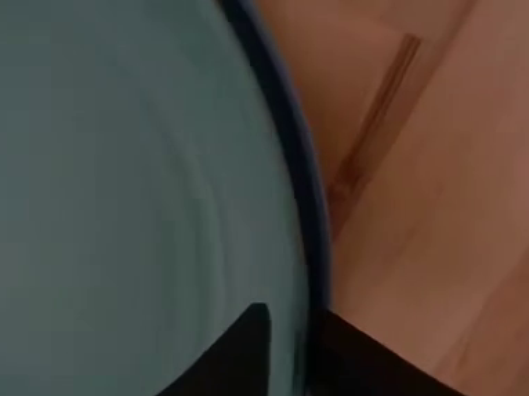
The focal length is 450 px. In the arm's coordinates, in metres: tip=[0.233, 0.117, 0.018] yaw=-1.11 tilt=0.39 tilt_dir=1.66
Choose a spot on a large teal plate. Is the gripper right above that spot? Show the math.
Large teal plate: pixel (54, 222)
Where the gripper would land: (317, 301)
Error right in the picture: about -0.098 m
Error up in the picture: about 0.019 m
Picture right, in the arm's axes = (cos(yaw), sin(yaw)) = (cos(-1.11), sin(-1.11)) = (0.445, -0.896)
Picture up, in the arm's axes = (-sin(yaw), cos(yaw)) = (0.896, 0.445)
Move = error right * picture right + error up * picture up = -0.098 * (0.445, -0.896) + 0.019 * (0.896, 0.445) = (-0.027, 0.096) m
Goal = tip + move = (0.233, 0.117) + (-0.027, 0.096) = (0.206, 0.213) m
Length of the move = sqrt((-0.027)^2 + 0.096^2) = 0.100 m
Lined up (within 0.02 m)? 0.100 >= 0.02, so no
